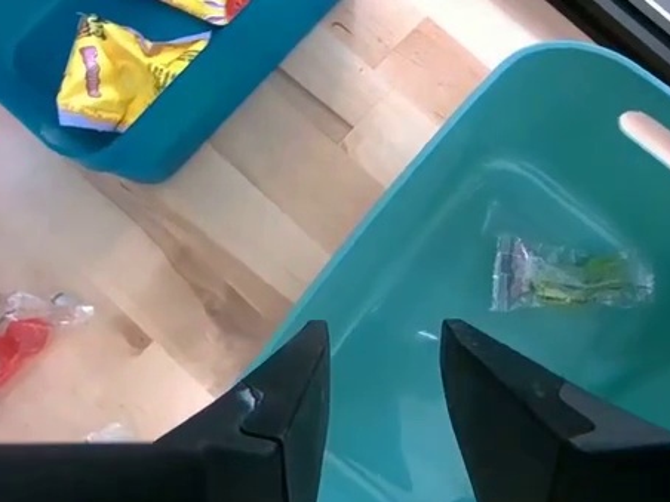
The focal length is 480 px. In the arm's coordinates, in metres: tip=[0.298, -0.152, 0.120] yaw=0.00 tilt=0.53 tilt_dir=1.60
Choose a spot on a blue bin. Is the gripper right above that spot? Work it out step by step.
Blue bin: at (6, 39)
Going straight down, the gripper lands at: (378, 346)
Error right in the picture ~ -0.188 m
Error up in the picture ~ 0.152 m
Picture right, in the arm's axes = (cos(yaw), sin(yaw)) = (cos(0.00), sin(0.00)) = (1.000, 0.000)
Picture up, in the arm's axes = (-sin(yaw), cos(yaw)) = (0.000, 1.000)
Move = error right * picture right + error up * picture up = -0.188 * (1.000, 0.000) + 0.152 * (0.000, 1.000) = (-0.188, 0.152) m
Target = tip + move = (0.298, -0.152) + (-0.188, 0.152) = (0.110, 0.000) m
Length of the move = sqrt((-0.188)**2 + 0.152**2) = 0.242 m
Lined up (within 0.02 m)? 0.242 >= 0.02, so no
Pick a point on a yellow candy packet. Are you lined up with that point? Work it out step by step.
Yellow candy packet: at (122, 68)
Going straight down, the gripper lands at: (378, 346)
Error right in the picture ~ -0.122 m
Error up in the picture ~ 0.129 m
Picture right, in the arm's axes = (cos(yaw), sin(yaw)) = (cos(0.00), sin(0.00)) = (1.000, 0.000)
Picture up, in the arm's axes = (-sin(yaw), cos(yaw)) = (0.000, 1.000)
Move = error right * picture right + error up * picture up = -0.122 * (1.000, 0.000) + 0.129 * (0.000, 1.000) = (-0.122, 0.129) m
Target = tip + move = (0.298, -0.152) + (-0.122, 0.129) = (0.176, -0.023) m
Length of the move = sqrt((-0.122)**2 + 0.129**2) = 0.178 m
Lined up (within 0.02 m)? 0.178 >= 0.02, so no
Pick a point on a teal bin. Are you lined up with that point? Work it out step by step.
Teal bin: at (534, 171)
Going straight down, the gripper lands at: (378, 346)
Error right in the picture ~ 0.077 m
Error up in the picture ~ 0.085 m
Picture right, in the arm's axes = (cos(yaw), sin(yaw)) = (cos(0.00), sin(0.00)) = (1.000, 0.000)
Picture up, in the arm's axes = (-sin(yaw), cos(yaw)) = (0.000, 1.000)
Move = error right * picture right + error up * picture up = 0.077 * (1.000, 0.000) + 0.085 * (0.000, 1.000) = (0.077, 0.085) m
Target = tip + move = (0.298, -0.152) + (0.077, 0.085) = (0.375, -0.067) m
Length of the move = sqrt(0.077**2 + 0.085**2) = 0.115 m
Lined up (within 0.02 m)? 0.115 >= 0.02, so no
